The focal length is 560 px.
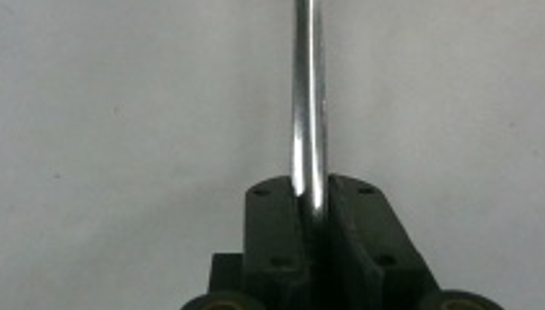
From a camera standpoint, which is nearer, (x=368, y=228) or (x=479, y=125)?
(x=368, y=228)

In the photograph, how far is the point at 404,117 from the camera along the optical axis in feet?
0.388

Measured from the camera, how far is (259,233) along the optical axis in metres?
0.081

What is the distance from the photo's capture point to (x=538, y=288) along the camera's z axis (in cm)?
11.4

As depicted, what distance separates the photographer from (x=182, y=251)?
0.368 feet

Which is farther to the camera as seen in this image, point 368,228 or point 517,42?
point 517,42

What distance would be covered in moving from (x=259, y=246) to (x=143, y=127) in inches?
1.90

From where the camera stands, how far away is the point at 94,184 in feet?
0.372

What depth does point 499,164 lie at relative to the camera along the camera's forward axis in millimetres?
118

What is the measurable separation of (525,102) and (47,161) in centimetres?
10.1

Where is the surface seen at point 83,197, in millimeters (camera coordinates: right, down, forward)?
(-39, 9, 113)

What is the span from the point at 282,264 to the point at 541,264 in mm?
67

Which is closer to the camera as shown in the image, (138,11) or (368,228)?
(368,228)

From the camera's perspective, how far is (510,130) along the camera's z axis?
0.390 feet

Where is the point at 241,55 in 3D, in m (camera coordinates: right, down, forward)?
(-0.007, -0.021, 0.119)

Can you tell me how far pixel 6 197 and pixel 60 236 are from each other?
1.4cm

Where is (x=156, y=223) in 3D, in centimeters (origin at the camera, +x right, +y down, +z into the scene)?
(-2.4, 1.4, 11.3)

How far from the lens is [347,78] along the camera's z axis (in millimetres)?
119

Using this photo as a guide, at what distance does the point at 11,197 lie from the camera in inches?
4.42
